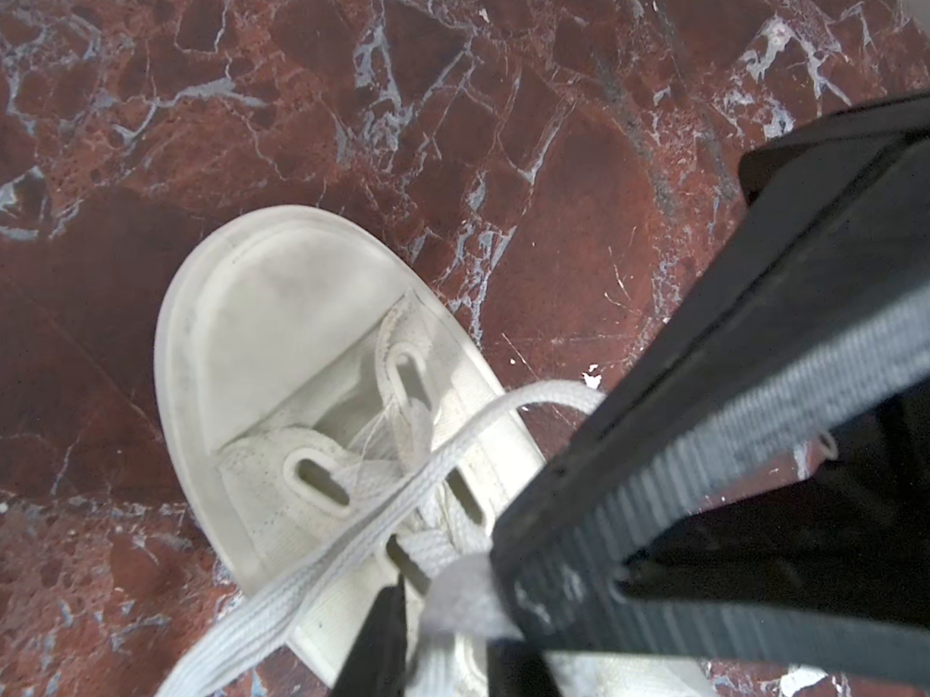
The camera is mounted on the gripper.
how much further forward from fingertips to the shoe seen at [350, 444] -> About 5.1 centimeters.
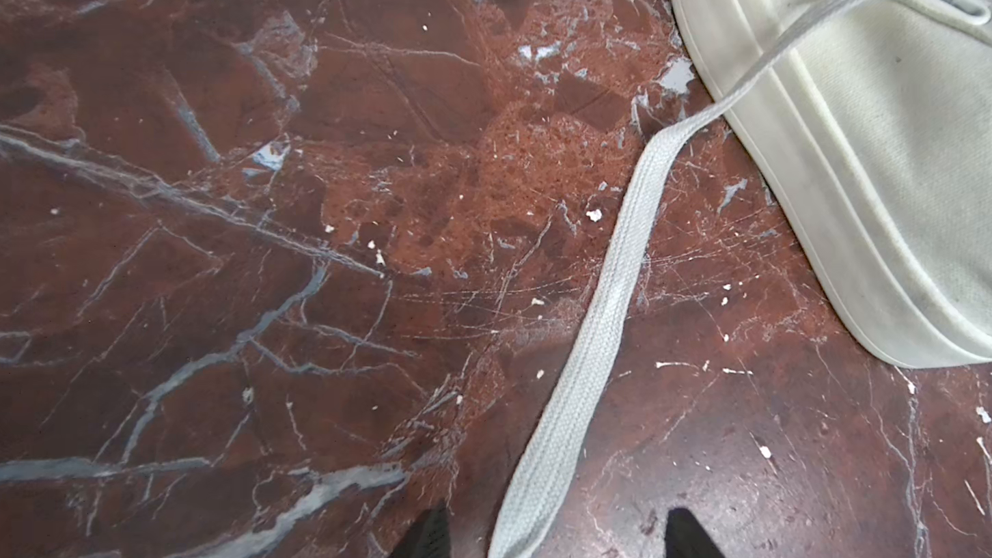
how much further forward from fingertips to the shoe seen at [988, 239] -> About 7.7 centimeters.
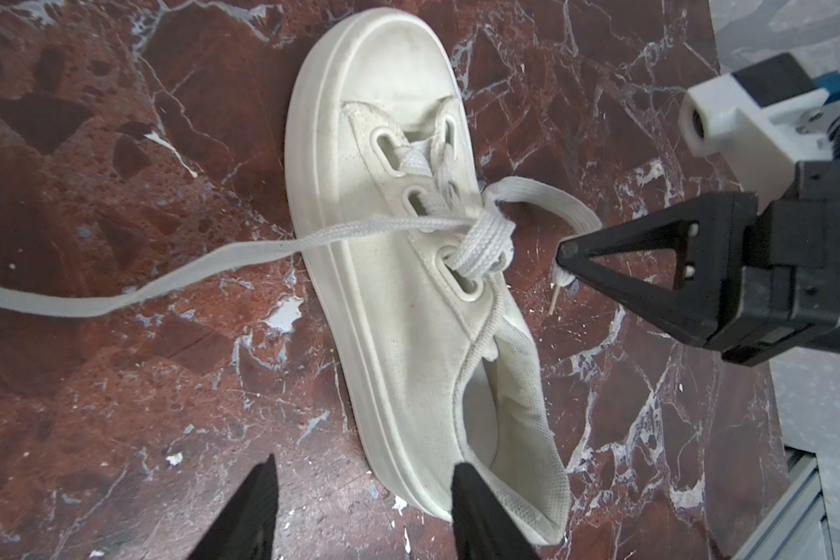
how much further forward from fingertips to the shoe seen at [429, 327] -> About 7.0 centimeters.
